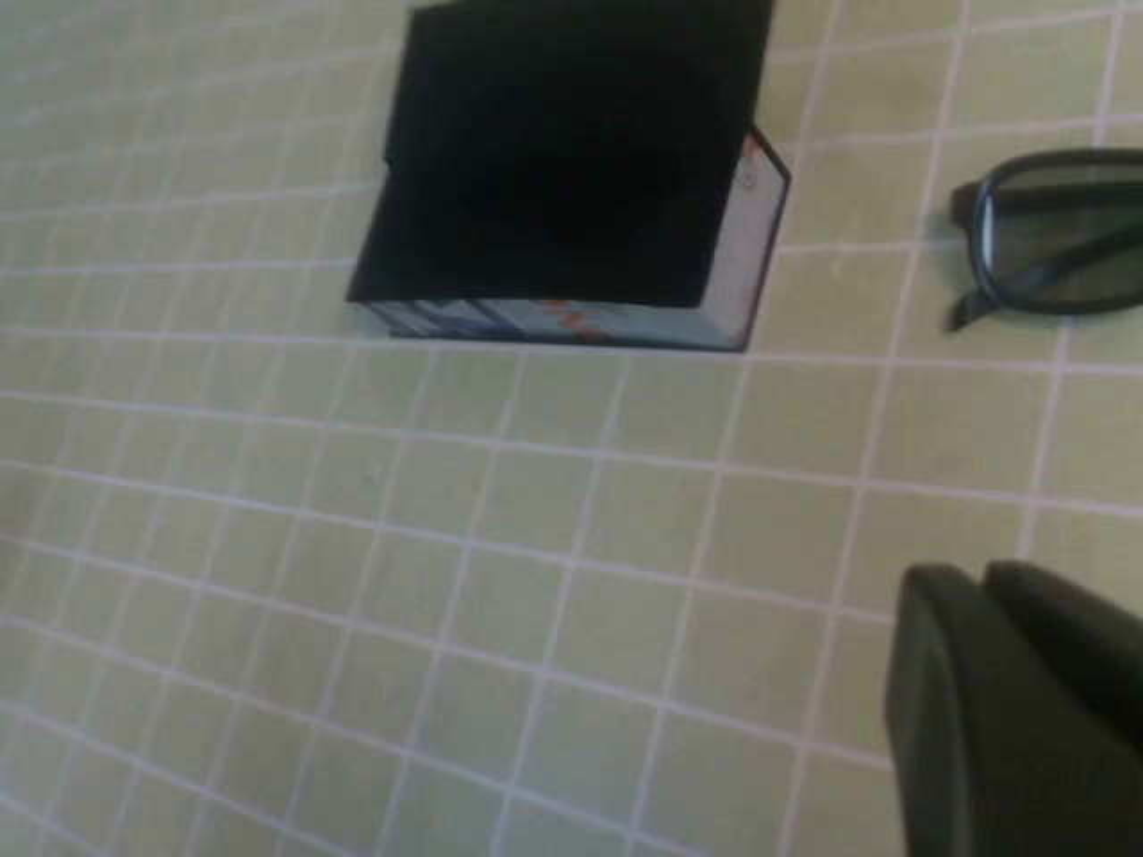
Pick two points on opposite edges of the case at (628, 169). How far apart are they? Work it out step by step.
Physical size ≈ 16.4 cm
Opposite edges: (385, 159), (788, 177)
Size in pixels = √((788 − 385)² + (177 − 159)²) = 403 px
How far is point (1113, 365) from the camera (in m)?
0.32
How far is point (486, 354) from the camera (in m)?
0.45
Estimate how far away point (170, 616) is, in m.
0.50
